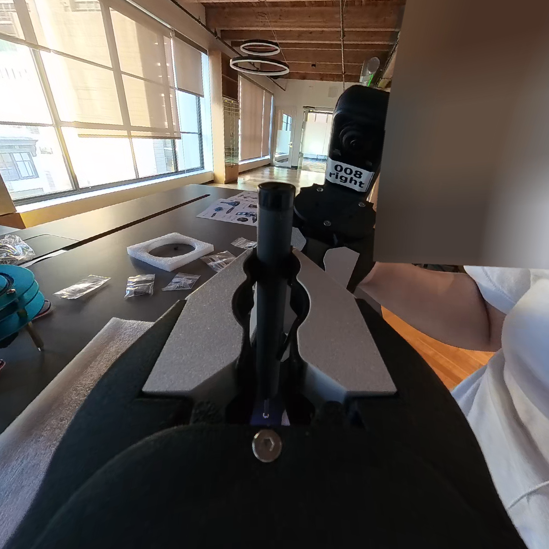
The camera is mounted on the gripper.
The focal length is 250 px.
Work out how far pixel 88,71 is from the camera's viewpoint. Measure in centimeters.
340.5 cm
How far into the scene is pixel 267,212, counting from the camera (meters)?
0.106 m
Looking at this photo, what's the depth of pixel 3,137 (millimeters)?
2721 mm
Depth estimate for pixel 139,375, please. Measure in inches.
2.7 in
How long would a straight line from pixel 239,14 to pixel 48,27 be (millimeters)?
3694 mm
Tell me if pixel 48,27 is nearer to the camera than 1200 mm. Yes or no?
no
